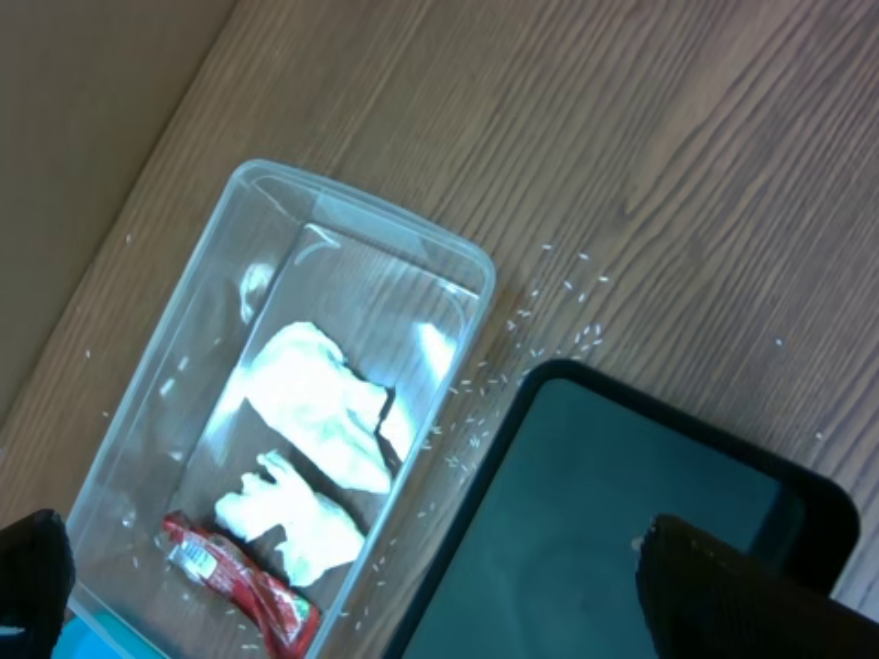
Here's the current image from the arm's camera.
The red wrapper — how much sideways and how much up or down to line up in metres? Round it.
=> 0.10 m to the left; 0.27 m down
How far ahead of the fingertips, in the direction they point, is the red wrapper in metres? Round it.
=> 0.25 m
